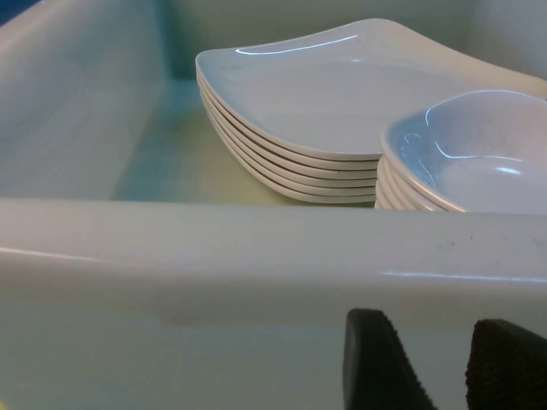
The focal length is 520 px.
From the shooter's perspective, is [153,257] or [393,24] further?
[393,24]

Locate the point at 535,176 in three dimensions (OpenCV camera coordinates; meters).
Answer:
(0.135, -0.015, 0.280)

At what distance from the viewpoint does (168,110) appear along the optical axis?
1.765 ft

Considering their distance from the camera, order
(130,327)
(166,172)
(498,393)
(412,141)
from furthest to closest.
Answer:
(166,172) > (412,141) > (130,327) > (498,393)

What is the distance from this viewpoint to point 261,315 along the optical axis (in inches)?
5.06

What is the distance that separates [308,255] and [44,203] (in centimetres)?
7.4

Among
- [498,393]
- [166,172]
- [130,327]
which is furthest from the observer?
[166,172]

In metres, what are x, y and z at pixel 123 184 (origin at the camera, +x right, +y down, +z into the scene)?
(-0.121, -0.017, 0.414)

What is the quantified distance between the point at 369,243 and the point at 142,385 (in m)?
0.107

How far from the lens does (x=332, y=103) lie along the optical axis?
1.455ft

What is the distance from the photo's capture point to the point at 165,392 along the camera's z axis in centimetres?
19.0

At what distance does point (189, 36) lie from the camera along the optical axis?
57.7 cm

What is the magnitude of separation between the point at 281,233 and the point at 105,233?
0.045 metres

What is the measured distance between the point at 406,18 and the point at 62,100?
39.0 cm

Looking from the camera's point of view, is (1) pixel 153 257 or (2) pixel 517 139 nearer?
(1) pixel 153 257

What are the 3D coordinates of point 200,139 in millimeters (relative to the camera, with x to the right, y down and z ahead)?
(-68, -61, 479)

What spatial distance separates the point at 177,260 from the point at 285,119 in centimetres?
30.7

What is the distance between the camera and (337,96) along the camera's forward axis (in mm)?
453

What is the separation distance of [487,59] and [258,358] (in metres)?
0.465

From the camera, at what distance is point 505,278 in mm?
123

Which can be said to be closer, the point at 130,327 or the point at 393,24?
the point at 130,327

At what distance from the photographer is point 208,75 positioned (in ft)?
1.387

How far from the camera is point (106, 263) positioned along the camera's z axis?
0.408ft
